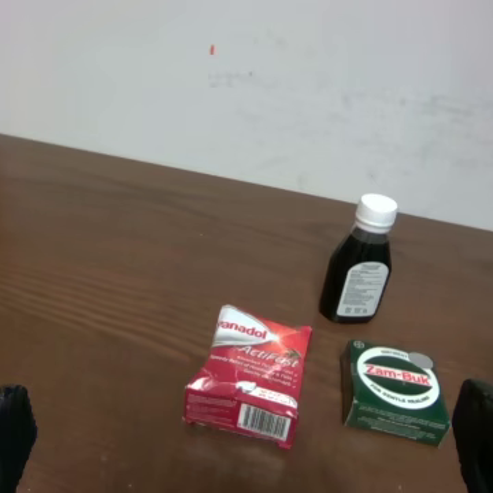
Of the green Zam-Buk box @ 392,399 and the white cap @ 377,207, the object located farther from the end-effector's fingertips is the white cap.
In the camera's frame, moving the green Zam-Buk box @ 392,399 to where the red Panadol packet @ 244,388 is takes 9.6 cm to the left, 1.3 cm up and 1.8 cm back.
